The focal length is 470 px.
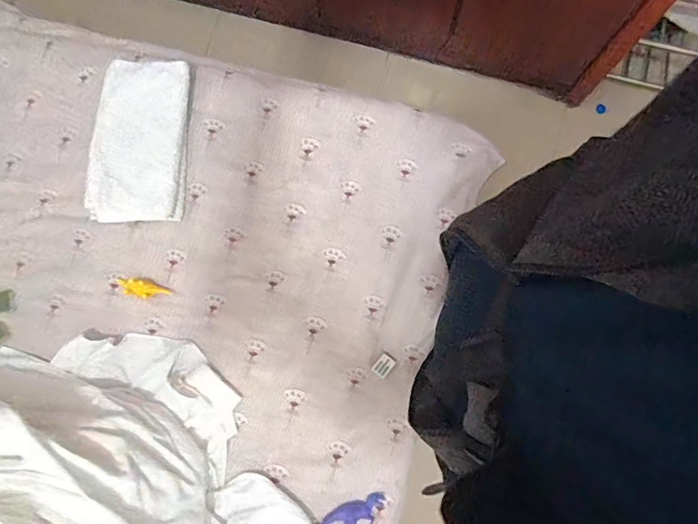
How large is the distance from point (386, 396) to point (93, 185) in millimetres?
754

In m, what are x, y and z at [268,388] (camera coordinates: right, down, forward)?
(-0.163, 0.256, 0.953)

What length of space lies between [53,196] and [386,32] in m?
1.048

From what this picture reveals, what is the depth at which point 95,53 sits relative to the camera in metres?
1.095

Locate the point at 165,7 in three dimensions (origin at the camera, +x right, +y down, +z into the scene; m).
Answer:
(-0.616, -0.854, 1.577)

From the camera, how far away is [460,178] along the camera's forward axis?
1.017 m

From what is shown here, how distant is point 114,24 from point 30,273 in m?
0.983

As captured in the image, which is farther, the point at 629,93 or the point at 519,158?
the point at 519,158

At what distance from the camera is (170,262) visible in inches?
39.27

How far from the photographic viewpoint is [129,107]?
101.5cm

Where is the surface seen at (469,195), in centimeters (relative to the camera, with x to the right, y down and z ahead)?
(26.1, -14.4, 102.0)

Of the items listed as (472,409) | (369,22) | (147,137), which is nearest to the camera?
(472,409)

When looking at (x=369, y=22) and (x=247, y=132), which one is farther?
(x=369, y=22)

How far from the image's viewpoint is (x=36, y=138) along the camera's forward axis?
3.476 feet

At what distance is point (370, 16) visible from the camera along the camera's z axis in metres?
1.423

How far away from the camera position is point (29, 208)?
40.60 inches

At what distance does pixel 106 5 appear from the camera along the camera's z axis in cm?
153.8

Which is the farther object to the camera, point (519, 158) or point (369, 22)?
point (519, 158)

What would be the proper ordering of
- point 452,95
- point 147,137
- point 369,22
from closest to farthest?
point 147,137 < point 369,22 < point 452,95

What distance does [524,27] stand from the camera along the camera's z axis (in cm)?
128.5

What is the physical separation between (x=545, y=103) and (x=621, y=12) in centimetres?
39.5

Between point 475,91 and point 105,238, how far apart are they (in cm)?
120.3

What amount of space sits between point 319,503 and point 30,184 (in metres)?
0.917
